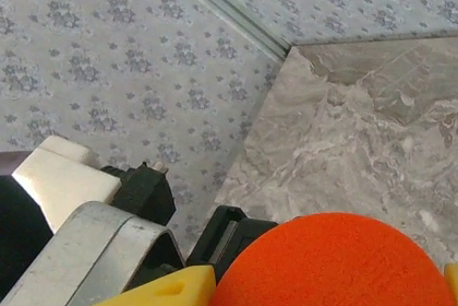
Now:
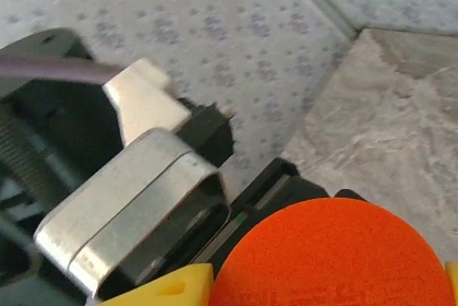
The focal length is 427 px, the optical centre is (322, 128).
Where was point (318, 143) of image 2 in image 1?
[260, 164]
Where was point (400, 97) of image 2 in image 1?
[334, 105]
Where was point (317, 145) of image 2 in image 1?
[259, 166]
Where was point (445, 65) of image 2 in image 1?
[372, 67]
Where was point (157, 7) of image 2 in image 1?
[71, 44]
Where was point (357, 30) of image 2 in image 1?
[285, 49]
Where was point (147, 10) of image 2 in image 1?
[61, 48]
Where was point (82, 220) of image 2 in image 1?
moved
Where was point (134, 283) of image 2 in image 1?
moved
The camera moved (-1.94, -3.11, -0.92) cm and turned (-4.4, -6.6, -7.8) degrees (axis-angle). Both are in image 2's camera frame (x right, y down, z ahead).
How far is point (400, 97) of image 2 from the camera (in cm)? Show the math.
Match in image 1: (334, 105)
Lens distortion: small
Corrected for the turn = (334, 105) rotated by (4.4, 6.6, 7.8) degrees = (389, 77)
Disparity in y = 77 - 97 = -20 px
Pixels from centre = 77 - 128 = -51 px
Depth = (focal length * move down - pixels from centre * move ahead) / disparity = (427 * (-3.11) - (-51) * (-0.92)) / (-20) = (-1327.97 - 46.92) / (-20) = -1374.89 / (-20) = 68.7 cm
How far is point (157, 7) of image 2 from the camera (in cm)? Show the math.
Match in image 1: (71, 44)
Lens distortion: small
Corrected for the turn = (71, 44) rotated by (4.4, 6.6, 7.8) degrees = (144, -14)
Disparity in y = -14 - 7 = -21 px
Pixels from centre = -14 - 128 = -142 px
Depth = (focal length * move down - pixels from centre * move ahead) / disparity = (427 * (-3.11) - (-142) * (-0.92)) / (-21) = (-1327.97 - 130.64) / (-21) = -1458.61 / (-21) = 69.5 cm
